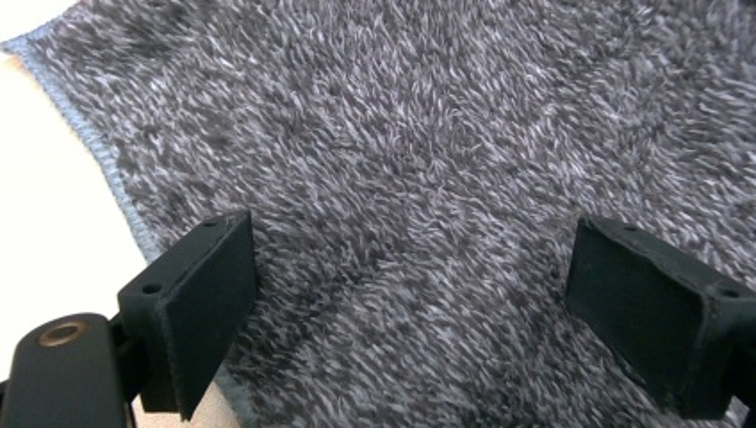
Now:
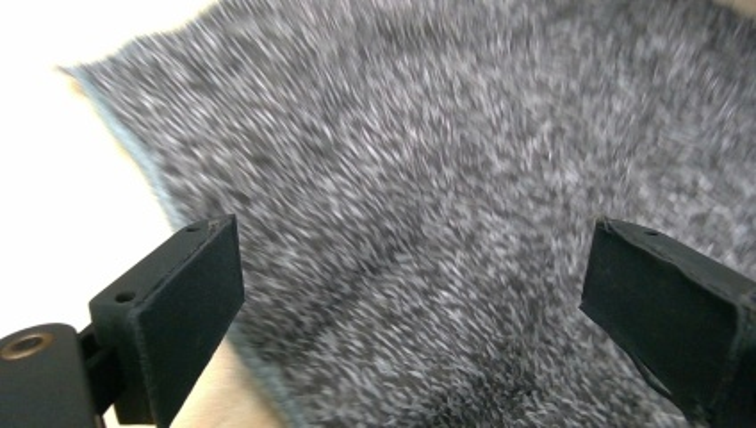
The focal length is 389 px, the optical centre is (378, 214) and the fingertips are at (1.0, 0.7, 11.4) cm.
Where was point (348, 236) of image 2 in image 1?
[328, 237]
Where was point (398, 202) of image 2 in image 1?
[380, 200]
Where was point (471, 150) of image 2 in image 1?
[464, 135]
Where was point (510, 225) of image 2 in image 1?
[509, 226]
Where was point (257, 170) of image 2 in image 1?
[216, 153]
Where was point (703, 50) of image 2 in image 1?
out of view
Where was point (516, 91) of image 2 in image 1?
[518, 58]
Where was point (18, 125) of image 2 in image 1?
out of view
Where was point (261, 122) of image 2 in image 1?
[216, 94]
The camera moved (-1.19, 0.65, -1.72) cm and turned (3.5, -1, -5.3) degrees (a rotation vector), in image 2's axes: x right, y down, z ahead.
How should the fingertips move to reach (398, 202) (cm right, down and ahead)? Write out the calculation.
Same point in image 1: (380, 200)
Lens distortion: small
Corrected for the turn = (380, 200) rotated by (-3.5, 1, 5.3) degrees = (387, 224)
Disparity in y = 224 - 202 = 22 px
Pixels from centre = 224 - 214 = 10 px
Depth = (focal length * move down - pixels from centre * move ahead) / disparity = (389 * 0.65 - 10 * (-1.72)) / 22 = (252.85 - (-17.2)) / 22 = 270.05 / 22 = 12.3 cm
Right of the camera = (x - centre x) * depth / focal length = (398 - 378) * 12.3 / 389 = 0.6 cm
Down from the camera = (y - centre y) * depth / focal length = (202 - 214) * 12.3 / 389 = -0.4 cm
Offset = (right, down, depth) - fingertips = (0.6, -0.4, 12.3) - (1.0, 0.7, 11.4) = (-0.4, -1.1, 0.9) cm
Between the fingers? maybe
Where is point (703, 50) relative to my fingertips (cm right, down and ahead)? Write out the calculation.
Same point in image 1: out of view, so can't triangulate
Depth by eye ≈ 17.1 cm
Right of the camera ≈ 14.5 cm
Down from the camera ≈ -7.3 cm
Offset = (right, down, depth) - fingertips = (14.5, -7.3, 17.1) - (1.0, 0.7, 11.4) = (13.5, -8.0, 5.7) cm
Between the fingers? no
